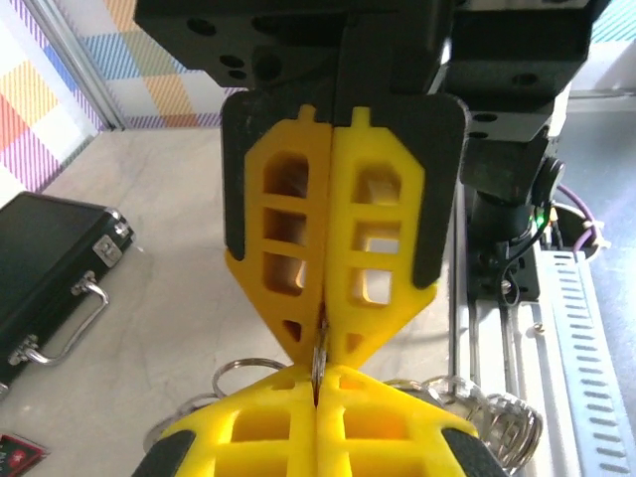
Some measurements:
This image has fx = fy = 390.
How far off is the surface at (x=58, y=108) from whoever took this picture?
a. 1466 millimetres b. 771 millimetres c. 406 millimetres

b

Judge whether the surface at (x=179, y=105) lies more than 2000 millimetres away from the camera.
a. No b. Yes

a

How far does the camera sit from the surface at (x=355, y=274)?
a. 89 millimetres b. 50 millimetres

a

